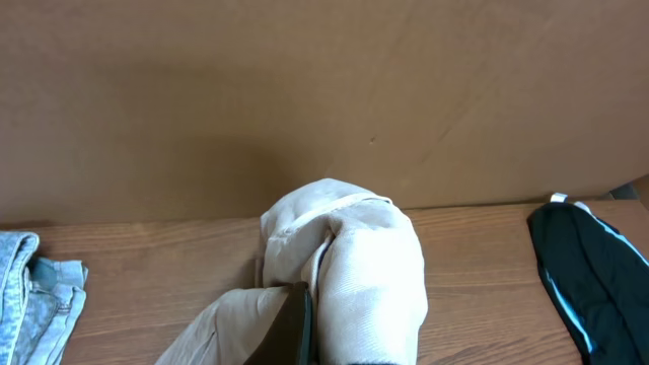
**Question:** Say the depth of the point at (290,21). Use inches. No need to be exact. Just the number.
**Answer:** 10

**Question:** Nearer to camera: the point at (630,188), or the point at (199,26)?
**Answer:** point at (199,26)

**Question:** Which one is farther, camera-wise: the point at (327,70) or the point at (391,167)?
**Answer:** point at (391,167)

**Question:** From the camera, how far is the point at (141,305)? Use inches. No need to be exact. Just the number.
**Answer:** 18

